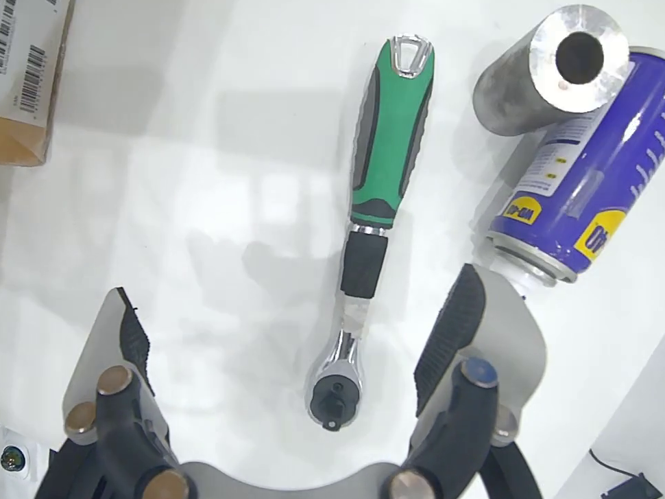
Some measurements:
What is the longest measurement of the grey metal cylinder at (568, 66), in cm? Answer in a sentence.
Based on the photo, the length of the grey metal cylinder at (568, 66) is estimated at 6.0 centimeters.
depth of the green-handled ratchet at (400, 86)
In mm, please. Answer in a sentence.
The z-distance from the camera to the green-handled ratchet at (400, 86) is 130 millimeters.
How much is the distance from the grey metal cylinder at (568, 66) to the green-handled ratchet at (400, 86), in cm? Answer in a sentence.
The real-world distance between the grey metal cylinder at (568, 66) and the green-handled ratchet at (400, 86) is approximately 6.2 centimeters.
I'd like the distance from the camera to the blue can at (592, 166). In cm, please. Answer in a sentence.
The depth of the blue can at (592, 166) is 12.0 centimeters.
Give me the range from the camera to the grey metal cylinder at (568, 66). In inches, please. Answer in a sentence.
Looking through the camera, the grey metal cylinder at (568, 66) is about 4.5 inches away.
